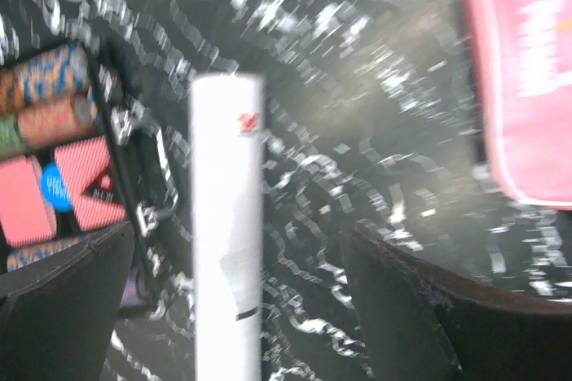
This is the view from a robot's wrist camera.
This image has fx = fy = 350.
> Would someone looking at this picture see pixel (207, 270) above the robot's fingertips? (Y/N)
N
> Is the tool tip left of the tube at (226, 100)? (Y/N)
N
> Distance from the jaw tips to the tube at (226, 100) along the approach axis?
about 15.5 cm
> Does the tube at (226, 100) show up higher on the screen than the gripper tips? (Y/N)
Y
